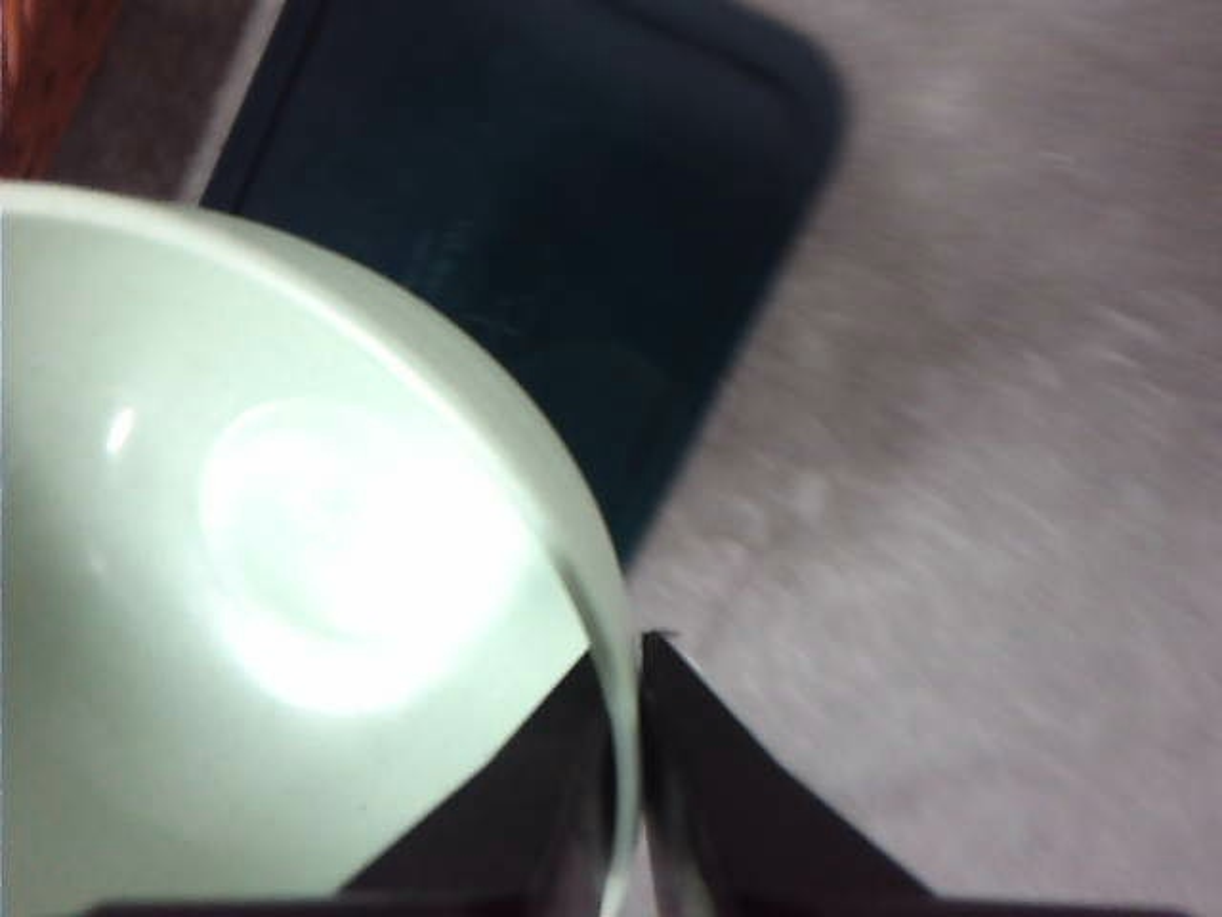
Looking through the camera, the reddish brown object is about 9.3 in away.
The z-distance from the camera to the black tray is 9.8 in.
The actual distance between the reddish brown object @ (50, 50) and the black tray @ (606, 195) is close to 6.2 in.
